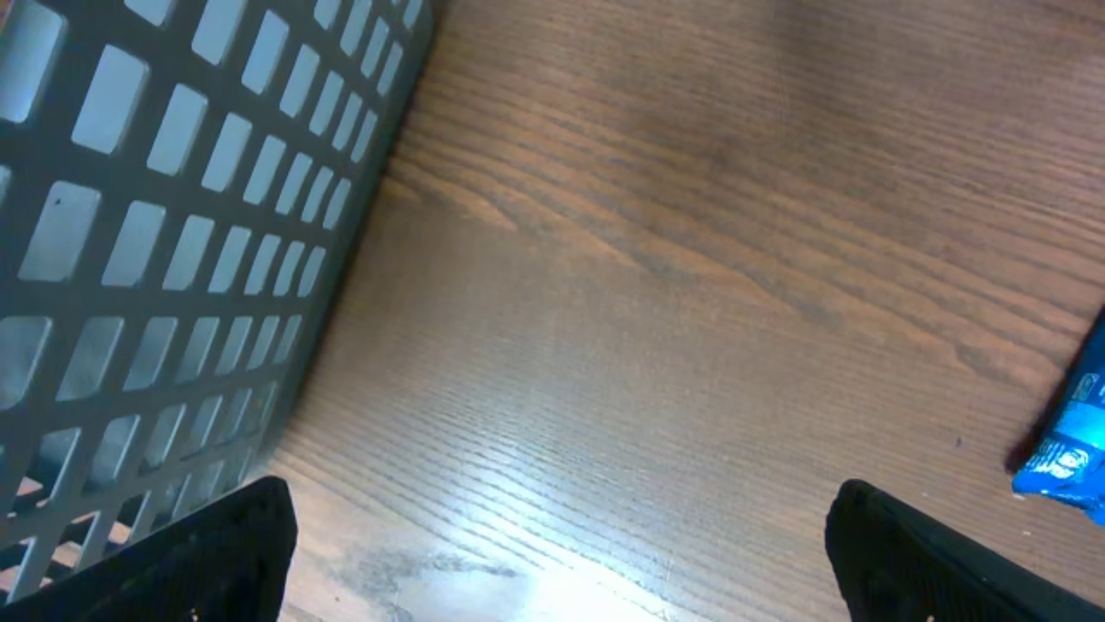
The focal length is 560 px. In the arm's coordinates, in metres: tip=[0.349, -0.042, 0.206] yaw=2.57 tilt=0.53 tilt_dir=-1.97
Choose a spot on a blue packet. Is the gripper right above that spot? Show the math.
Blue packet: pixel (1060, 474)
Where the gripper would land: (593, 398)
Offset right in the image ≈ 0.224 m
Offset up in the image ≈ -0.030 m
Image right, in the arm's axes = (cos(yaw), sin(yaw)) = (cos(2.57), sin(2.57)) = (-0.841, 0.541)
Image up, in the arm's axes = (-sin(yaw), cos(yaw)) = (-0.541, -0.841)
Move = offset right × image right + offset up × image up = 0.224 × (-0.841, 0.541) + (-0.030) × (-0.541, -0.841) = (-0.172, 0.146) m
Target = tip + move = (0.349, -0.042) + (-0.172, 0.146) = (0.177, 0.104) m
Length of the move = √((-0.172)² + 0.146²) = 0.226 m
Lined up (within 0.02 m)? 0.226 ≥ 0.02, so no
